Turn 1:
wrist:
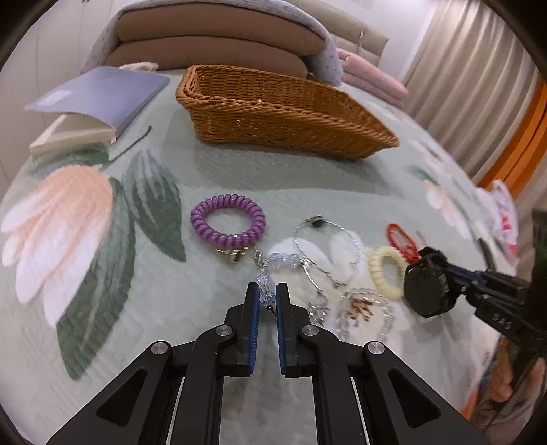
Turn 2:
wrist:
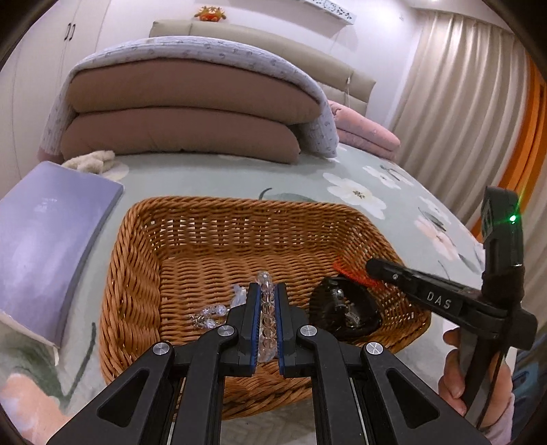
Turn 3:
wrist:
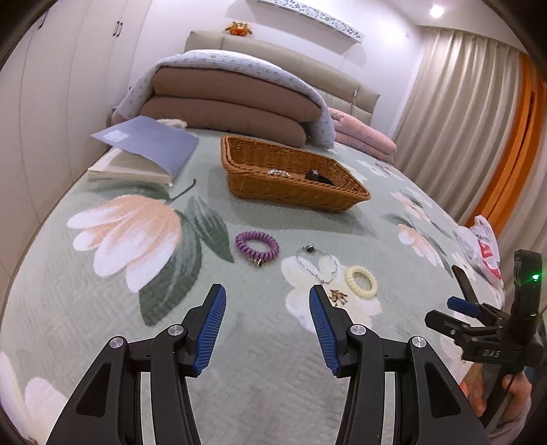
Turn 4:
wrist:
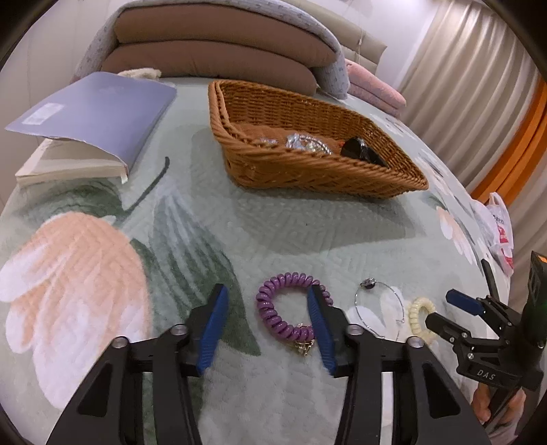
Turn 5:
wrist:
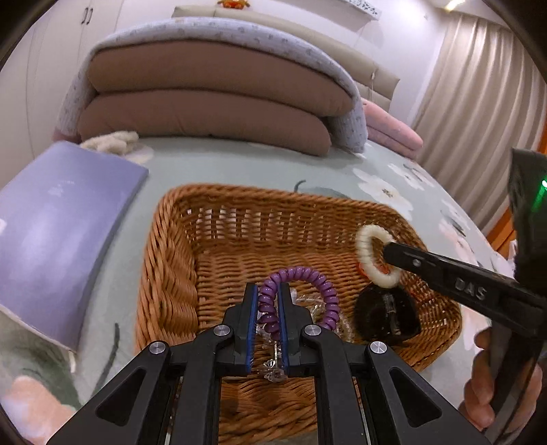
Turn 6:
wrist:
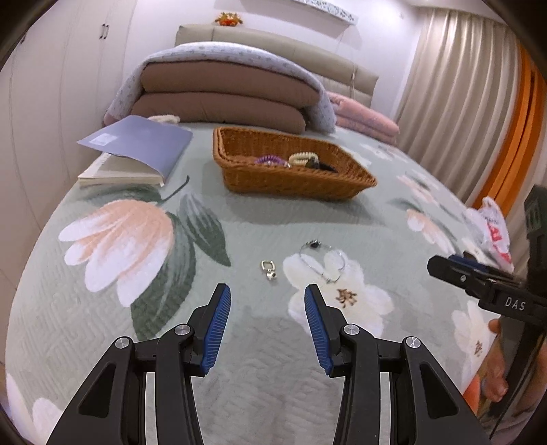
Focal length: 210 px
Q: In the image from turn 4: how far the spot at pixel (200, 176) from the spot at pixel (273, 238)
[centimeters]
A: 9.3 centimetres
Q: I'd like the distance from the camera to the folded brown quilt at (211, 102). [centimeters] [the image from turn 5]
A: 36.1 centimetres
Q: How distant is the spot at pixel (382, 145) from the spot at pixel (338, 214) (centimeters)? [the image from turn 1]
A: 12.8 centimetres
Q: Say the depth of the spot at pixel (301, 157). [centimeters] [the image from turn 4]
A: 14.6 centimetres
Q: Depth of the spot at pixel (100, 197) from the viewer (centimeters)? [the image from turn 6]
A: 24.8 centimetres
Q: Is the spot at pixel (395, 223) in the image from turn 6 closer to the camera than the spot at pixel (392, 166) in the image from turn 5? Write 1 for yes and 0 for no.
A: 1
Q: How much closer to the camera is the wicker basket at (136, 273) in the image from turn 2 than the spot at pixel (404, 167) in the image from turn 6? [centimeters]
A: 73.9 centimetres
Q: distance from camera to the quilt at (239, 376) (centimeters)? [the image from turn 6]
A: 13.9 centimetres
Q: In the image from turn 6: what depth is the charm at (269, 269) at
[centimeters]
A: 22.8 centimetres
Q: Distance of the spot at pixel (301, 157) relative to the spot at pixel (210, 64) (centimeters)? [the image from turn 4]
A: 47.0 centimetres
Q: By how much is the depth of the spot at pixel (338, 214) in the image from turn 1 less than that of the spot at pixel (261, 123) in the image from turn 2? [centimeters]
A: 26.7 centimetres
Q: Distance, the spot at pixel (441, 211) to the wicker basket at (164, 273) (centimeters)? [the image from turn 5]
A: 87.0 centimetres
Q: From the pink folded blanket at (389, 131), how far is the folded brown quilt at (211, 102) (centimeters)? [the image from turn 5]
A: 114.1 centimetres
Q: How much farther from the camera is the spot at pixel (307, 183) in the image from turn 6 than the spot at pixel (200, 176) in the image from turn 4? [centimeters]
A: 13.3 centimetres
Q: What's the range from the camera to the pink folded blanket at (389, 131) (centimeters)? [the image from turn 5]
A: 102.6 centimetres
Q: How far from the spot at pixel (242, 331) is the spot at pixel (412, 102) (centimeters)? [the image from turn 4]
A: 247.3 centimetres
